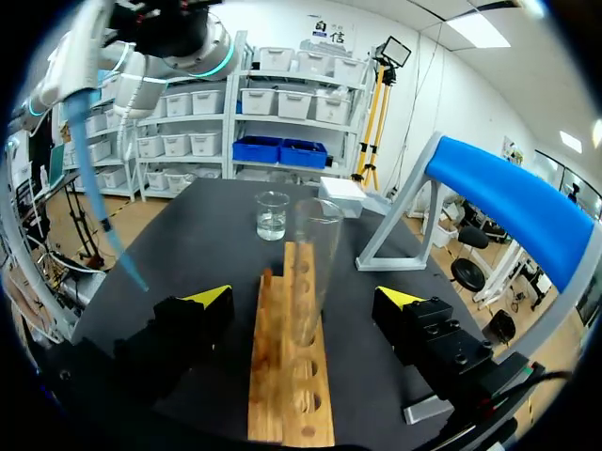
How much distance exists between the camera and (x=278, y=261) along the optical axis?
13.77 inches

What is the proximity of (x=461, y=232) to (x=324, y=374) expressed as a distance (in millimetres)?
1420

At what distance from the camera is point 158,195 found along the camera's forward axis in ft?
5.979

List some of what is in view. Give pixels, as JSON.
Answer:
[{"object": "upright test tube", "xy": [316, 254]}]

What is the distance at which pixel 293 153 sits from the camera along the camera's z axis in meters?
1.642

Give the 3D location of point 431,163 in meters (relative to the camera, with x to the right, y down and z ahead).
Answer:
(0.189, -0.084, 0.245)

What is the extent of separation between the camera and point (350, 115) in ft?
6.318

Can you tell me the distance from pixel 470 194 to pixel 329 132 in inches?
85.51

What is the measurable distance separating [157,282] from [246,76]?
1.793m

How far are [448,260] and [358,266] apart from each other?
1996mm

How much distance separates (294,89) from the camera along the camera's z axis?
5.720 ft

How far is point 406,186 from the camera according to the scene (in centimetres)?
28.4

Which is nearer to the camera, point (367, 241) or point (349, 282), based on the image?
point (349, 282)

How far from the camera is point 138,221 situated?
150.0 cm

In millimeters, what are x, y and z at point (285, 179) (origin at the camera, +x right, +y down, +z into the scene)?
(-212, -432, 2112)

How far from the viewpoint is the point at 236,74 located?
1.296 m

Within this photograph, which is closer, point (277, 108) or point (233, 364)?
point (233, 364)

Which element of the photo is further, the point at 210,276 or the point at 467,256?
the point at 467,256
